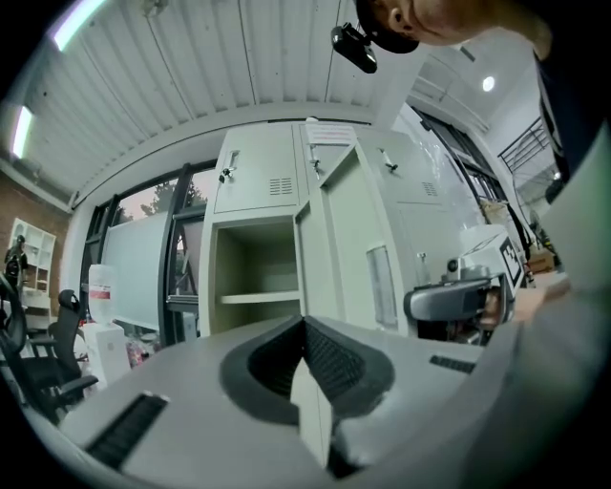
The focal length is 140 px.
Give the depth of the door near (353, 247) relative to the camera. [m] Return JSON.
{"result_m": 0.199}

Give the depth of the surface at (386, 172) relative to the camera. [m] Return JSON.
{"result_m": 0.458}

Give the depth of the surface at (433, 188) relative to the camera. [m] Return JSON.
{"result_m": 0.458}

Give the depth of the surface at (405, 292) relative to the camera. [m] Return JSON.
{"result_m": 0.116}

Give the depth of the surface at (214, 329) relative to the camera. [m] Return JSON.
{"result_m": 0.310}

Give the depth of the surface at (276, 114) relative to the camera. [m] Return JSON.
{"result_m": 1.116}

